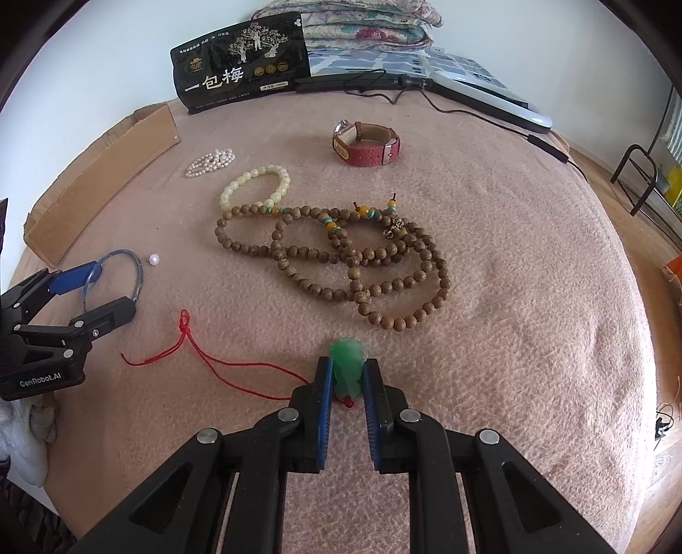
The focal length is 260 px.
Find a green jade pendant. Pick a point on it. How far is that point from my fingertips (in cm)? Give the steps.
Where the fingertips would meet: at (345, 368), depth ≈ 12.9 cm
Green jade pendant: at (348, 365), depth ≈ 11.2 cm
Ahead = object depth - fingertip depth = 11.2 - 12.9 = -1.7 cm
Right of the fingertips ≈ 0.1 cm
Down from the fingertips ≈ -0.6 cm
Straight-line distance = √(ahead² + right² + down²) = √((-1.7)² + 0.1² + (-0.6)²) = 1.8 cm
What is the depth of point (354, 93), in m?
0.308
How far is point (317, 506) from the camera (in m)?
0.088
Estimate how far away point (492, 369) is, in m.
0.116
